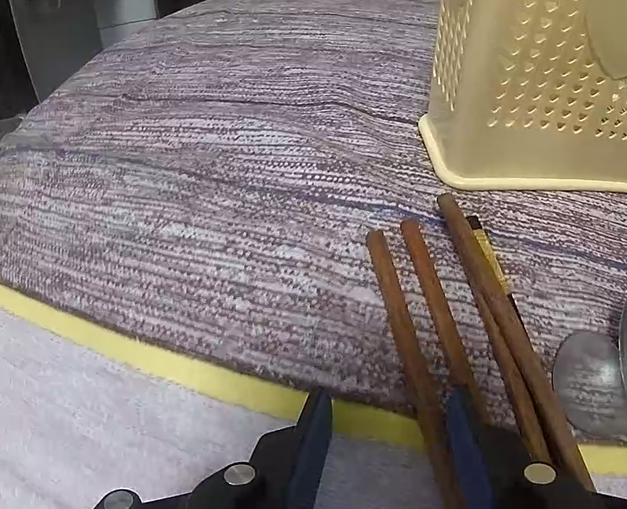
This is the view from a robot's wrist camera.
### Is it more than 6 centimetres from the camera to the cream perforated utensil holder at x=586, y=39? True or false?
true

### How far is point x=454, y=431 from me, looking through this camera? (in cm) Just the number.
9.7

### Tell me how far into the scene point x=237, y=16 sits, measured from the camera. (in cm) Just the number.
35.1

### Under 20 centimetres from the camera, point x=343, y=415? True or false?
true

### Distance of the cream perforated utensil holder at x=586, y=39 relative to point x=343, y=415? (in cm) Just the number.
16.4

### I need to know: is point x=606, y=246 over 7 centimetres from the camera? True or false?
true

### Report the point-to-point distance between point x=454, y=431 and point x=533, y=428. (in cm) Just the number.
3.6

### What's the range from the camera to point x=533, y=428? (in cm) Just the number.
11.0

